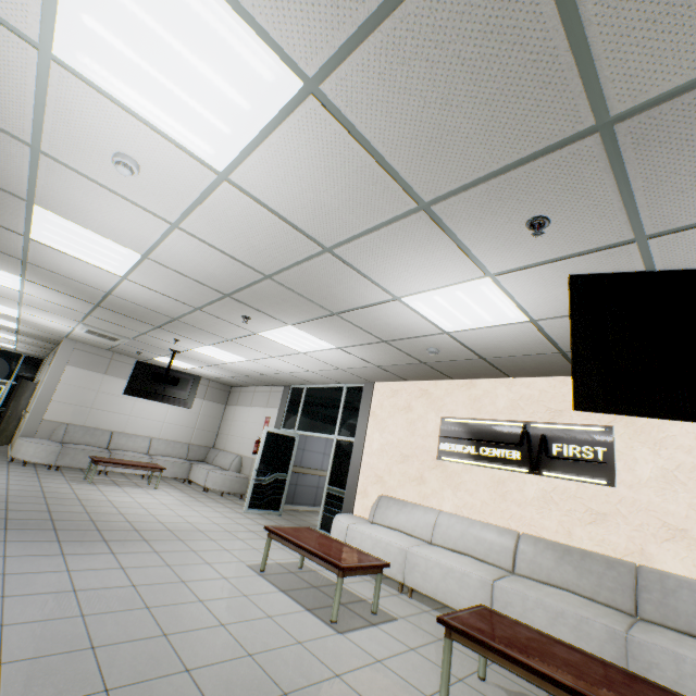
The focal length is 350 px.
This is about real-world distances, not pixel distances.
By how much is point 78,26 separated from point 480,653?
4.52 m

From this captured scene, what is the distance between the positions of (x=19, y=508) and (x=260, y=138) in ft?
21.4

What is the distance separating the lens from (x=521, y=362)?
15.8 ft

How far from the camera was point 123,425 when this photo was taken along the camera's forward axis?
1035cm

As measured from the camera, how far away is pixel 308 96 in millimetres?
1787

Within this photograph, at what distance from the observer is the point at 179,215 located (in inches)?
118

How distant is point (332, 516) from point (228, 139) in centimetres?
710

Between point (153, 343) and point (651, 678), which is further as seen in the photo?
point (153, 343)

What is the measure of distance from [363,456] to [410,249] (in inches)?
209

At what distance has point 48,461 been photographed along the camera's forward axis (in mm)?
8484

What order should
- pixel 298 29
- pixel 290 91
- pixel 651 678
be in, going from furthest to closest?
pixel 651 678 > pixel 290 91 > pixel 298 29

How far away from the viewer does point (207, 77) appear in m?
1.78

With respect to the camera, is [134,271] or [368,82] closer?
[368,82]

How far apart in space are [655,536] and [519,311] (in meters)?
3.01

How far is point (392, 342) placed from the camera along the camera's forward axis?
5008mm

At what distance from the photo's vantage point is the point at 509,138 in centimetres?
179

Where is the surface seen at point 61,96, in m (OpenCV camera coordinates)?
(-1.69, -1.49, 2.05)

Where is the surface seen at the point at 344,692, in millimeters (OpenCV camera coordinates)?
(-28, 2509, 2537)

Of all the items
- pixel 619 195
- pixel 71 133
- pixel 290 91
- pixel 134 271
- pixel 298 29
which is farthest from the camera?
pixel 134 271

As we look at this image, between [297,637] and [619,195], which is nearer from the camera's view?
[619,195]

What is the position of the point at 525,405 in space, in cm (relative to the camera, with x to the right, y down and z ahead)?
(271, 87, 530)

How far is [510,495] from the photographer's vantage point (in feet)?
16.5

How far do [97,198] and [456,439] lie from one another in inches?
222
